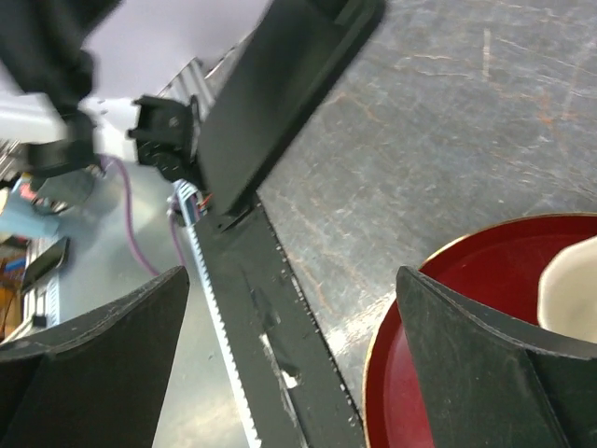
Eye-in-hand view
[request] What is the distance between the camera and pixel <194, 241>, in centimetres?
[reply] 54.3 cm
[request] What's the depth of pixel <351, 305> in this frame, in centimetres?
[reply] 38.0 cm
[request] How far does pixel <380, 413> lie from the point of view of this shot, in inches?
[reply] 12.6 in
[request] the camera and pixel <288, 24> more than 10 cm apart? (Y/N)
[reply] Y
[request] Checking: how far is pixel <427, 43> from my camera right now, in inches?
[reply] 17.2 in
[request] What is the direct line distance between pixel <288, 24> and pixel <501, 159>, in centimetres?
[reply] 28.3 cm
